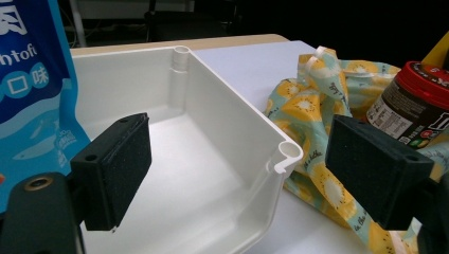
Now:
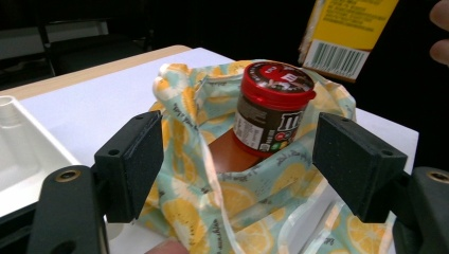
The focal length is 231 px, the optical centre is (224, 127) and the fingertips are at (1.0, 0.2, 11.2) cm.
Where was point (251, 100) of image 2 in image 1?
[412, 93]
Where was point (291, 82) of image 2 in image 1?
out of view
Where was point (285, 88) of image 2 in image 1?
out of view
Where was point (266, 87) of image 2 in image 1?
[436, 84]
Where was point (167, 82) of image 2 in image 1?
[323, 62]
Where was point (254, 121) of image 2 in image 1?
[405, 113]
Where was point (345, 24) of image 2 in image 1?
out of view
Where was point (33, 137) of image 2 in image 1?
[197, 84]
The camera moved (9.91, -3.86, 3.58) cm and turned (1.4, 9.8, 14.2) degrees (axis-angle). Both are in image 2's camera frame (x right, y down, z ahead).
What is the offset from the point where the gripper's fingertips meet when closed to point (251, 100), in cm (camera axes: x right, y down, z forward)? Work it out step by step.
Same point in image 1: (412, 93)
Lens distortion: small
With the camera's turn undone = (412, 93) rotated by (-1.4, -9.8, -14.2) degrees = (342, 67)
Parallax in x = 342 − 251 = 91 px
Pixels from centre = 342 − 224 = 118 px
Depth = (focal length × move right − pixels from centre × move ahead) ÷ parallax = (231 × 9.91 − 118 × 3.58) ÷ 91 = (2289.21 − 422.44) ÷ 91 = 1866.77 ÷ 91 = 20.5 cm
Right of the camera = (x − centre x) × depth ÷ focal length = (251 − 224) × 20.5 ÷ 231 = 2.4 cm
Down from the camera = (y − centre y) × depth ÷ focal length = (100 − 127) × 20.5 ÷ 231 = -2.4 cm
Offset = (right, down, depth) − fingertips = (2.4, -2.4, 20.5) − (1.0, 0.2, 11.2) = (1.4, -2.6, 9.3) cm
If I closed now, would that point be between the fingertips? no
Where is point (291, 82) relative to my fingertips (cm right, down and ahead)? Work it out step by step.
Same point in image 1: out of view, so can't triangulate
Depth ≈ 20.1 cm
Right of the camera = (x − centre x) × depth ÷ focal length = (291 − 224) × 20.1 ÷ 231 = 5.8 cm
Down from the camera = (y − centre y) × depth ÷ focal length = (82 − 127) × 20.1 ÷ 231 = -3.9 cm
Offset = (right, down, depth) − fingertips = (5.8, -3.9, 20.1) − (1.0, 0.2, 11.2) = (4.8, -4.1, 8.9) cm
If I closed now, would that point be between the fingertips? no
